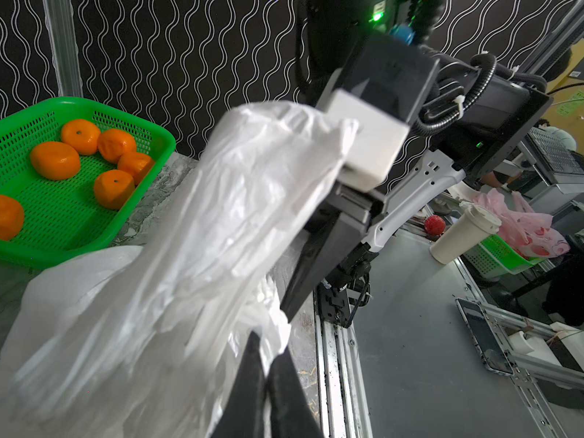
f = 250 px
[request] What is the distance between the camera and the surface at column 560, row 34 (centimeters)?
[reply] About 50.9 centimeters.
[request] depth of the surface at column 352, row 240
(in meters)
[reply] About 0.154 meters.
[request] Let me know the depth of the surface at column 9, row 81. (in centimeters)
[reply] About 45.8 centimeters.
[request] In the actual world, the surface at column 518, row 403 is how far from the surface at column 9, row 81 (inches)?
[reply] About 50.2 inches.
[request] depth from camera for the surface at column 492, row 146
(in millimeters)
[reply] About 367 millimeters.
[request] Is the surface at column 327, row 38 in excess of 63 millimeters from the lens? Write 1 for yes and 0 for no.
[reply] 1
